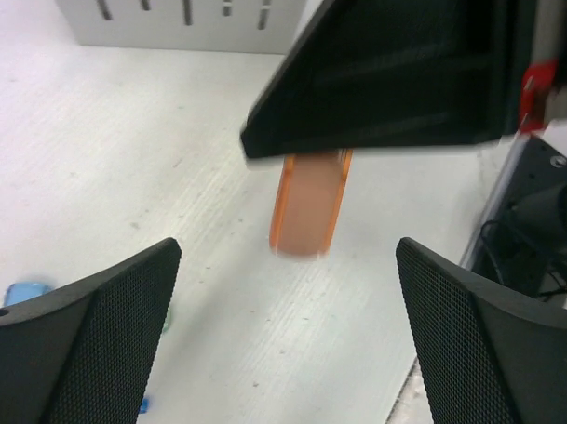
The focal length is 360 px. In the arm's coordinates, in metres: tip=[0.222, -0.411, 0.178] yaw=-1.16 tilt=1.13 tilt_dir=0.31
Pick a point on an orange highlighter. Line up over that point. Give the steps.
Orange highlighter: at (313, 180)
Spot straight below the gripper: (247, 287)
Error right in the image ≈ 0.008 m
Error up in the image ≈ 0.030 m
Image right, in the arm's axes = (cos(yaw), sin(yaw)) = (cos(-1.16), sin(-1.16)) = (0.399, -0.917)
Image up, in the arm's axes = (-sin(yaw), cos(yaw)) = (0.917, 0.399)
Move = error right * image right + error up * image up = 0.008 * (0.399, -0.917) + 0.030 * (0.917, 0.399) = (0.031, 0.005) m
New position = tip + move = (0.222, -0.411) + (0.031, 0.005) = (0.253, -0.406) m
Length of the move = sqrt(0.031^2 + 0.005^2) = 0.031 m
Already lined up (within 0.02 m)? 0.031 >= 0.02, so no
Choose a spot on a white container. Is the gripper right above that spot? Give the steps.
White container: at (220, 15)
Spot straight below the gripper: (247, 287)
Error right in the image ≈ -0.037 m
Error up in the image ≈ 0.215 m
Image right, in the arm's axes = (cos(yaw), sin(yaw)) = (cos(-1.16), sin(-1.16)) = (0.399, -0.917)
Image up, in the arm's axes = (-sin(yaw), cos(yaw)) = (0.917, 0.399)
Move = error right * image right + error up * image up = -0.037 * (0.399, -0.917) + 0.215 * (0.917, 0.399) = (0.182, 0.120) m
New position = tip + move = (0.222, -0.411) + (0.182, 0.120) = (0.404, -0.291) m
Length of the move = sqrt(0.182^2 + 0.120^2) = 0.218 m
Lined up (within 0.02 m)? 0.218 >= 0.02, so no
